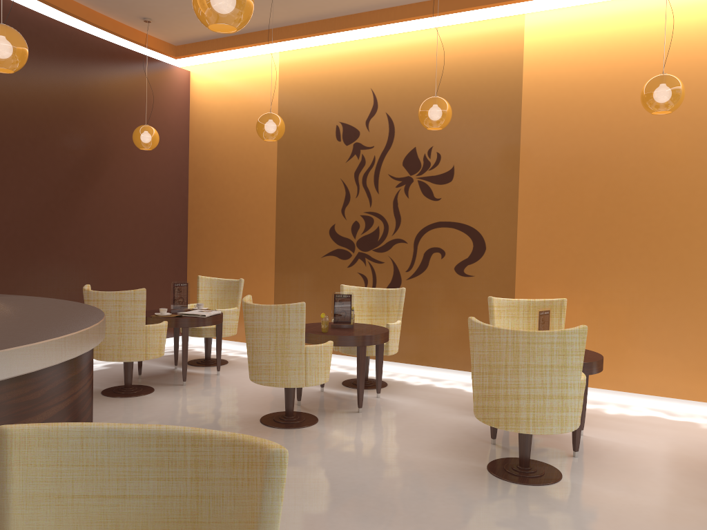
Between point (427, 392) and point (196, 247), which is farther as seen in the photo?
point (196, 247)

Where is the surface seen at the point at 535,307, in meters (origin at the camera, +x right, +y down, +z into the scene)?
(1.71, 0.40, 5.75)

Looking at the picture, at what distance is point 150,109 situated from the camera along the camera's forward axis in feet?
26.0

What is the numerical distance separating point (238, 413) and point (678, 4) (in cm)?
541

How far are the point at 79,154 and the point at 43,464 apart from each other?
6.20 meters

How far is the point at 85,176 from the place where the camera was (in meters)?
7.07

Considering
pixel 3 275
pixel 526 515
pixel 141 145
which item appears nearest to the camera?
pixel 526 515

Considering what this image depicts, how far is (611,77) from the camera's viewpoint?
19.4 ft

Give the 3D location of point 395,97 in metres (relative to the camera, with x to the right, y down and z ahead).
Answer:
(0.49, -1.92, 7.02)

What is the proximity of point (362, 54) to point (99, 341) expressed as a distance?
5.48 meters

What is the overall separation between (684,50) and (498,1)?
177 centimetres

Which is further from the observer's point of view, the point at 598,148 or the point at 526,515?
the point at 598,148

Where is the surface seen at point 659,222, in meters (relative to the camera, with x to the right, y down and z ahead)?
(2.87, -0.40, 5.74)

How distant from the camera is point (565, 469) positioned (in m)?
4.09

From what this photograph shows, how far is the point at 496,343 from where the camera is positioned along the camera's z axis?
147 inches

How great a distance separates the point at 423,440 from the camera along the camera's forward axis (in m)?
4.61

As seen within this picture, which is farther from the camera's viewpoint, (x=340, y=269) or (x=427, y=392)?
(x=340, y=269)

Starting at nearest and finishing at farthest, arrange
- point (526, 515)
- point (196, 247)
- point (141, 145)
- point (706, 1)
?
point (526, 515), point (706, 1), point (141, 145), point (196, 247)

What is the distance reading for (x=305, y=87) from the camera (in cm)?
762

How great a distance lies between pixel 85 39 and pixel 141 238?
95.6 inches

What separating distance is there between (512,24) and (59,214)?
5290mm

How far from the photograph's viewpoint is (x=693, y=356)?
563cm

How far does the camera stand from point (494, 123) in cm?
648
